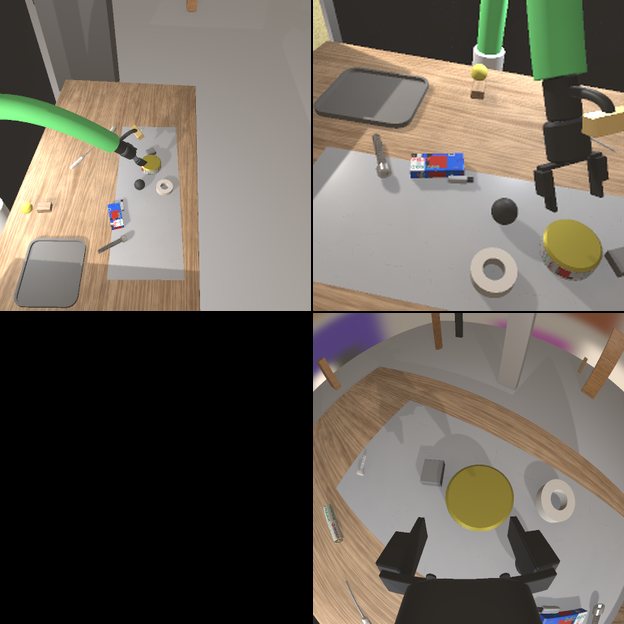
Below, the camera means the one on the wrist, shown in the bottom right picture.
[request] Work out how far the plug near 549,609 is from the camera's viewpoint. I need it in centimeters. Number only.
[reply] 12.0
[request] How long would a straight line from the plug near 549,609 to the block near 433,472 be? I need it in centimeters. Number only.
[reply] 27.6
[request] What depth would a depth sensor at the camera report for the bolt near 360,472? I need it in centimeters. Number only.
[reply] 20.5
[request] Which would the camera see as farther away: the block near 433,472 or the can near 479,497?
[reply] block
[request] distance from camera to the battery near 333,523? I need it in centimeters. Number only.
[reply] 16.0
